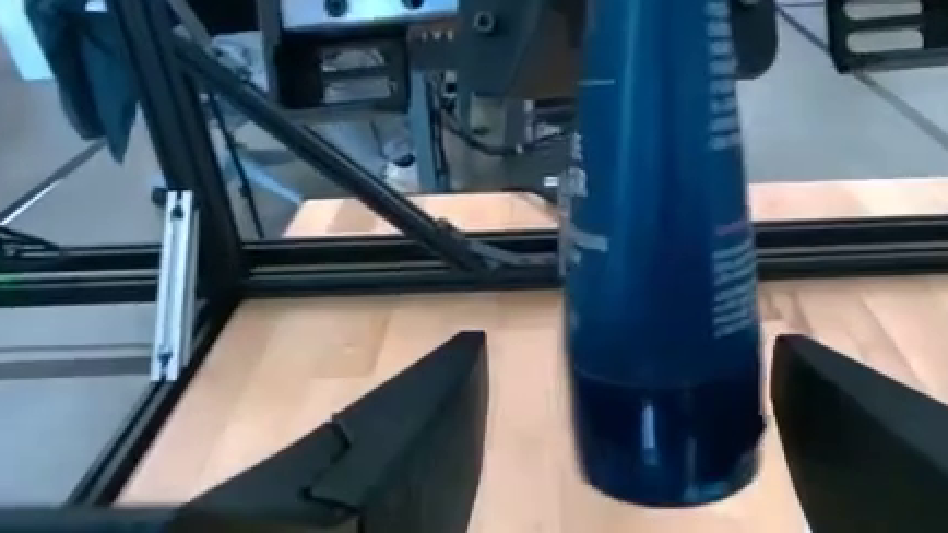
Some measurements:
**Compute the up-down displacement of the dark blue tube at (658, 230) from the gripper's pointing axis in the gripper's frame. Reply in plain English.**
In the end effector frame, the vertical misalignment between the approach axis and the dark blue tube at (658, 230) is 2.7 centimetres up.

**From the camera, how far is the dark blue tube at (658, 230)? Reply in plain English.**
The image puts the dark blue tube at (658, 230) at a depth of 8.5 centimetres.

